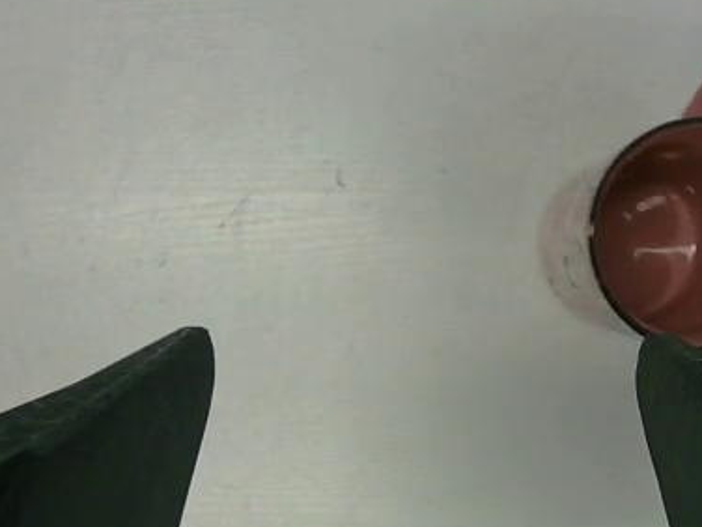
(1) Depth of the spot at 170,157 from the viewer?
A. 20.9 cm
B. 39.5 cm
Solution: B.
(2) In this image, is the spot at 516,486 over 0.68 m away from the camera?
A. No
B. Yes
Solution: A.
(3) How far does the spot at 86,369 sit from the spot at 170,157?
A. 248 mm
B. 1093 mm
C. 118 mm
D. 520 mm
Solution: C.
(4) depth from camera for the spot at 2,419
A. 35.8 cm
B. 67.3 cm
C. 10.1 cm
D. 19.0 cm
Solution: C.
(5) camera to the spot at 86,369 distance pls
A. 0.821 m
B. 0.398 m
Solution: B.
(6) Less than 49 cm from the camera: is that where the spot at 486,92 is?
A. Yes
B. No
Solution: A.
